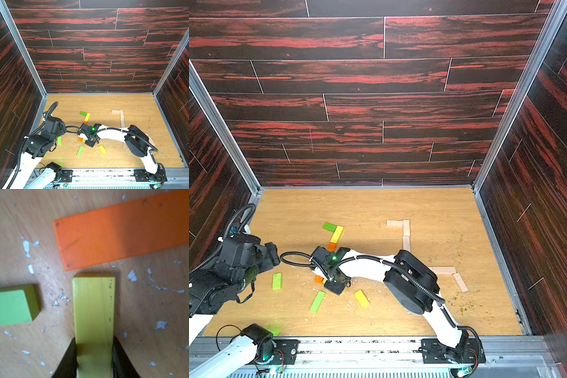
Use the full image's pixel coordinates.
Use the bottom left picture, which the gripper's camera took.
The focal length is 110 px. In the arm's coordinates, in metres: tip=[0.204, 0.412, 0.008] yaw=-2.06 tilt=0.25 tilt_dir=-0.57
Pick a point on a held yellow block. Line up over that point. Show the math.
Held yellow block: at (93, 307)
Where the gripper would land: (91, 343)
Gap right in the picture ≈ 0.001 m
Gap up in the picture ≈ 0.039 m
Picture right, in the arm's axes = (cos(yaw), sin(yaw)) = (cos(-2.06), sin(-2.06)) = (-0.470, -0.883)
Picture up, in the arm's axes = (-sin(yaw), cos(yaw)) = (0.883, -0.470)
Move = gap right × picture right + gap up × picture up = 0.001 × (-0.470, -0.883) + 0.039 × (0.883, -0.470) = (0.034, -0.019) m
New position = tip + move = (0.204, 0.412) + (0.034, -0.019) = (0.238, 0.393) m
Length of the move = √(0.034² + (-0.019)²) = 0.039 m
Already lined up (within 0.02 m)? 0.039 ≥ 0.02, so no
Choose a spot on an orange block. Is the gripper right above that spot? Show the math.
Orange block: at (127, 234)
Where the gripper would land: (91, 343)
Gap right in the picture ≈ 0.021 m
Gap up in the picture ≈ 0.084 m
Picture right, in the arm's axes = (cos(yaw), sin(yaw)) = (cos(-2.06), sin(-2.06)) = (-0.470, -0.883)
Picture up, in the arm's axes = (-sin(yaw), cos(yaw)) = (0.883, -0.470)
Move = gap right × picture right + gap up × picture up = 0.021 × (-0.470, -0.883) + 0.084 × (0.883, -0.470) = (0.064, -0.058) m
New position = tip + move = (0.204, 0.412) + (0.064, -0.058) = (0.268, 0.354) m
Length of the move = √(0.064² + (-0.058)²) = 0.086 m
Lined up (within 0.02 m)? 0.086 ≥ 0.02, so no
